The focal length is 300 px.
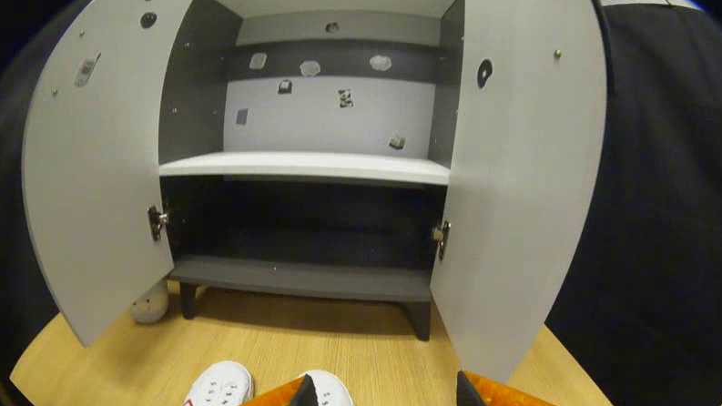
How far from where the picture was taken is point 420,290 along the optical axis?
0.433 metres

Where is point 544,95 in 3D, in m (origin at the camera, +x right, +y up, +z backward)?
(0.130, 0.097, -0.171)

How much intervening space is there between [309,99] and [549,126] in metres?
0.584

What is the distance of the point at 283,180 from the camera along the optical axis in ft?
2.247

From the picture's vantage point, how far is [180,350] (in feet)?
1.200

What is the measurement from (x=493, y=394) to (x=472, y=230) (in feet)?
0.728

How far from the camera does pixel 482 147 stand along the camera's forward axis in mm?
286

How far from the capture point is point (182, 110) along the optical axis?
1.481ft

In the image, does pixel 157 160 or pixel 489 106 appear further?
pixel 157 160

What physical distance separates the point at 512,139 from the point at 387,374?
0.398 metres

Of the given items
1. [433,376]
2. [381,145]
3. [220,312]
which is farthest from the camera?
[381,145]

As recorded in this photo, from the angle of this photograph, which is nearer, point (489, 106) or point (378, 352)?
point (489, 106)

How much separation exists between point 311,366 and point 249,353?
0.361 feet

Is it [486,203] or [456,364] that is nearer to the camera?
[486,203]

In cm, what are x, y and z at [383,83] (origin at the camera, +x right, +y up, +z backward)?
(4.8, 32.3, -63.4)

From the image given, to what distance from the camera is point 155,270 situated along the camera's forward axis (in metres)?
0.376

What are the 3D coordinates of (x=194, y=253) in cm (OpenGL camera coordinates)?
(-32.9, -9.9, -49.7)

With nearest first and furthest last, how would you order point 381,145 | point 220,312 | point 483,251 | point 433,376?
point 483,251, point 433,376, point 220,312, point 381,145

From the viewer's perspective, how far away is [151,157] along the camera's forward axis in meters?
0.375

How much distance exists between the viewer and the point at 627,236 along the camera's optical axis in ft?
1.654

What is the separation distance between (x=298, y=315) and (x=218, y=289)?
218mm

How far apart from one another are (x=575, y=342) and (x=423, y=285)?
58.4cm

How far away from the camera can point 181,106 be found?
443 millimetres
